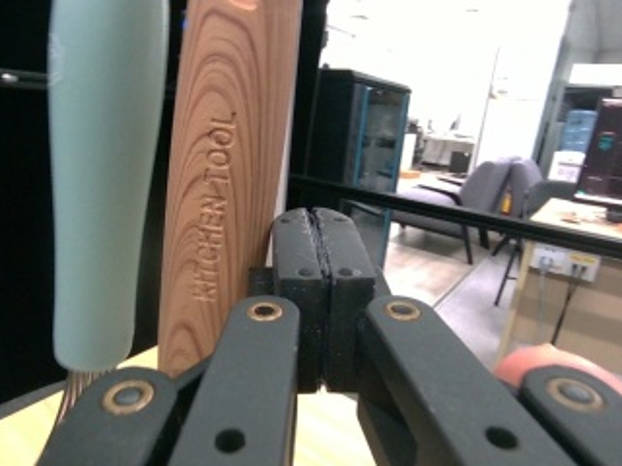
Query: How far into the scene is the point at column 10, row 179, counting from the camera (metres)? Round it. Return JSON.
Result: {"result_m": 0.9}
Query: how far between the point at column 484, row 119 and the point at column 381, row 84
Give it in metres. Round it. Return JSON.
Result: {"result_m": 3.1}
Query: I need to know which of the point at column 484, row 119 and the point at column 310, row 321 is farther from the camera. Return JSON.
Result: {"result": "point at column 484, row 119"}
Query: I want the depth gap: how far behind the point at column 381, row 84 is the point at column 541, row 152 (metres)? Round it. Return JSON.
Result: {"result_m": 2.5}
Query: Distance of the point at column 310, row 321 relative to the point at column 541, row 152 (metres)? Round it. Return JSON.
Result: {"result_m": 4.6}
